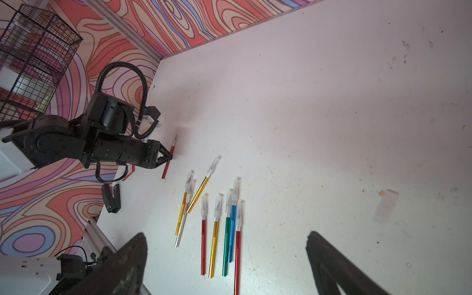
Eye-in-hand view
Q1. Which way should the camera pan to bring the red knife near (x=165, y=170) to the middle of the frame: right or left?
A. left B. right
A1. A. left

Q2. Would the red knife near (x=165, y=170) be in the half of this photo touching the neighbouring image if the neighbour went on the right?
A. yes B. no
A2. B. no

